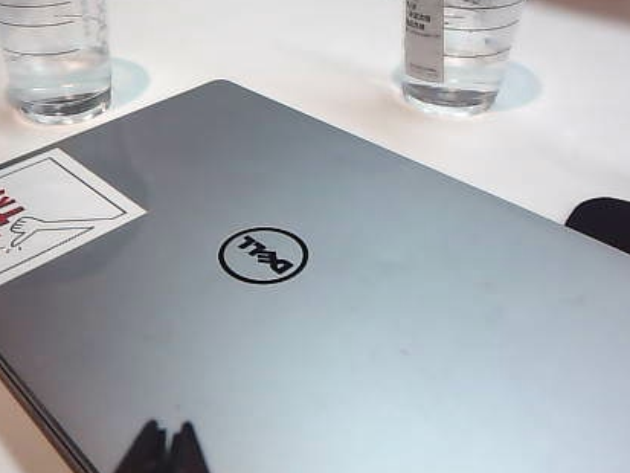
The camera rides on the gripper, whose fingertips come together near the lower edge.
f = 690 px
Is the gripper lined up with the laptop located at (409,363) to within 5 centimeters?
no

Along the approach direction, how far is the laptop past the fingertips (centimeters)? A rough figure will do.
Approx. 12 centimeters.

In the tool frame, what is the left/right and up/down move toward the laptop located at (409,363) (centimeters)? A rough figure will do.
7 centimeters right, 10 centimeters down.

